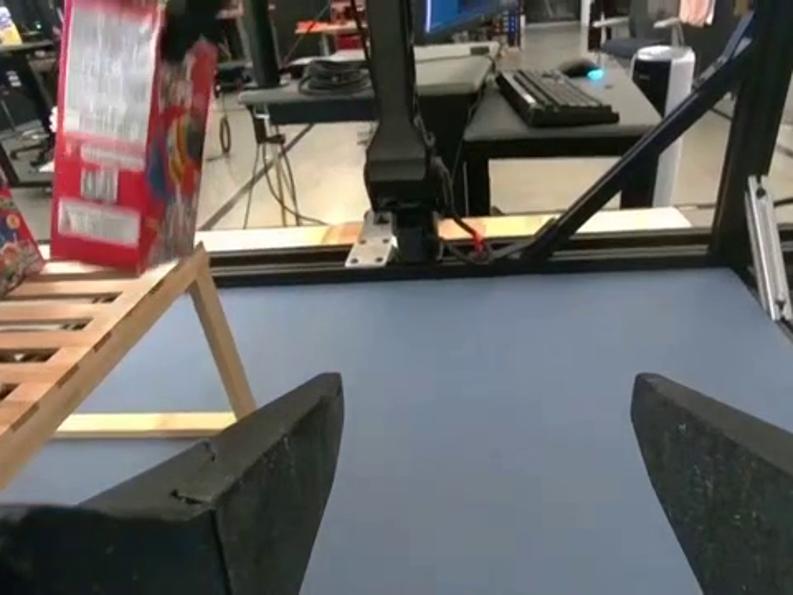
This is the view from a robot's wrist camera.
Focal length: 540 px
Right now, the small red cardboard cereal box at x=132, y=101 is 246 millimetres from the gripper tips.
